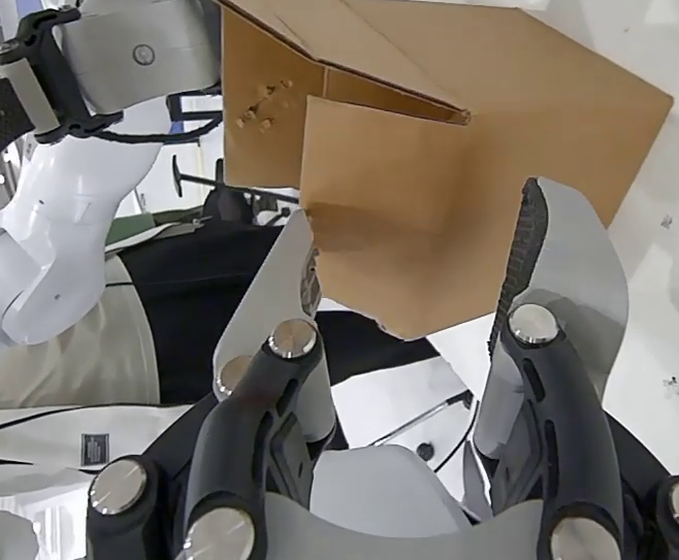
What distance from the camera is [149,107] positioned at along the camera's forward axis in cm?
33.0

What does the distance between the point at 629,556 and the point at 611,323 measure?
3.6 cm

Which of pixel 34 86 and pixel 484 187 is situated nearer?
pixel 484 187

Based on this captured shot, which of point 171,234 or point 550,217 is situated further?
point 171,234

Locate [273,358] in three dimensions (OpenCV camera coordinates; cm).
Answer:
(-1.3, 1.4, 9.6)

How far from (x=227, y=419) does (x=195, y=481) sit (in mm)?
11

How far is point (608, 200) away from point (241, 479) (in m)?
0.14

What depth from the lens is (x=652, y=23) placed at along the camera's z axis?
0.416 ft

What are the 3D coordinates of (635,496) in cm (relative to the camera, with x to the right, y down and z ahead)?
(4.2, 3.2, 7.0)

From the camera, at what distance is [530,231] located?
101 mm

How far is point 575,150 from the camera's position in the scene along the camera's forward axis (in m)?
0.13

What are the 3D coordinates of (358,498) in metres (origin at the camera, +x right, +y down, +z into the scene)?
(0.012, 0.166, 0.401)

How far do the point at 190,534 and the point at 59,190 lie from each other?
1.351ft

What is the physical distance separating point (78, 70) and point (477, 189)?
0.554ft

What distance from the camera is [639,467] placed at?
0.07m

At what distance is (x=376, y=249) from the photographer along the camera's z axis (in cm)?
12.8

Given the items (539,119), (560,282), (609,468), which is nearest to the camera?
(609,468)

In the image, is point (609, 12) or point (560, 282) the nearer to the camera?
point (560, 282)

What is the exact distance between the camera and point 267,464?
0.263ft

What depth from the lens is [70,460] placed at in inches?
29.22

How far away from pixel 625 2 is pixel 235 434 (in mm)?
160

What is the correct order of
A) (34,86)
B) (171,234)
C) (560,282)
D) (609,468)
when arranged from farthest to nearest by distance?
(171,234) > (34,86) > (560,282) > (609,468)

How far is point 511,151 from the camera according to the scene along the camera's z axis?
11.7 cm
